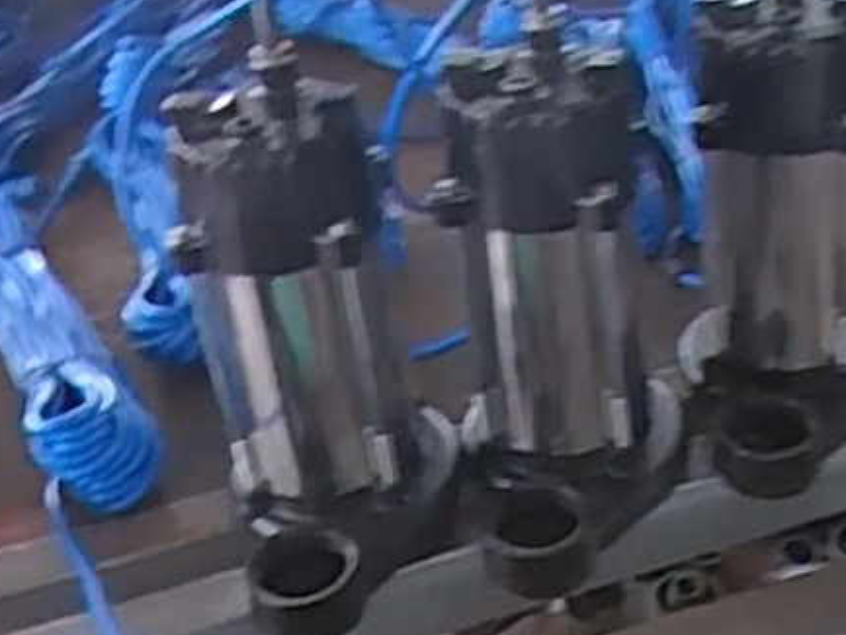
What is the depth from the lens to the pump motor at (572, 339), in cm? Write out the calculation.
Edge pixels: (491, 49), (569, 595)
Physical size across the view ~ 26.7 cm
Size in the image = sqrt((569 - 491)**2 + (595 - 49)**2) = 552 px
Focal length ~ 1290 px
Distance from the camera = focal length * physical size / size in the image = 1290 * 26.7 / 552 = 62.4 cm
